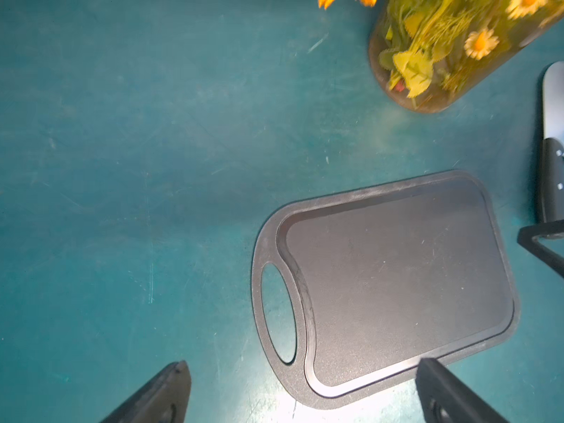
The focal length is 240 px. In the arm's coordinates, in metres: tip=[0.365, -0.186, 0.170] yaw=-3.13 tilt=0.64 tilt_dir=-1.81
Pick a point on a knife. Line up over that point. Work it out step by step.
Knife: pixel (558, 146)
Going straight down, the gripper lands at: (278, 296)
Offset right in the image: about 0.371 m
Offset up in the image: about 0.174 m
Image right, in the arm's axes = (cos(yaw), sin(yaw)) = (cos(-3.13), sin(-3.13)) = (-1.000, -0.012)
Image up, in the arm's axes = (-sin(yaw), cos(yaw)) = (0.012, -1.000)
Move = offset right * image right + offset up * image up = 0.371 * (-1.000, -0.012) + 0.174 * (0.012, -1.000) = (-0.369, -0.178) m
New position = tip + move = (0.365, -0.186) + (-0.369, -0.178) = (-0.004, -0.364) m
Length of the move = sqrt((-0.369)^2 + (-0.178)^2) = 0.410 m
Lined up to begin with (within 0.02 m)? 0.410 >= 0.02, so no
